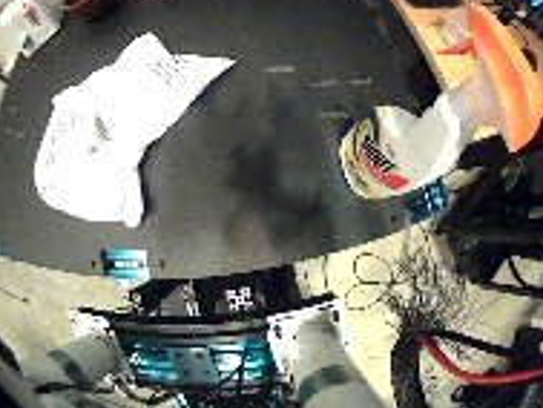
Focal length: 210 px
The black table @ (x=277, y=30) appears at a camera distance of 33.8 centimeters.
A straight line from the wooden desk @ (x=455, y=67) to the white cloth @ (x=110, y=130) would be 74.8 centimeters long.
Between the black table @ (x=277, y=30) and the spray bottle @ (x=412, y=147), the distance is 36.4 centimeters.
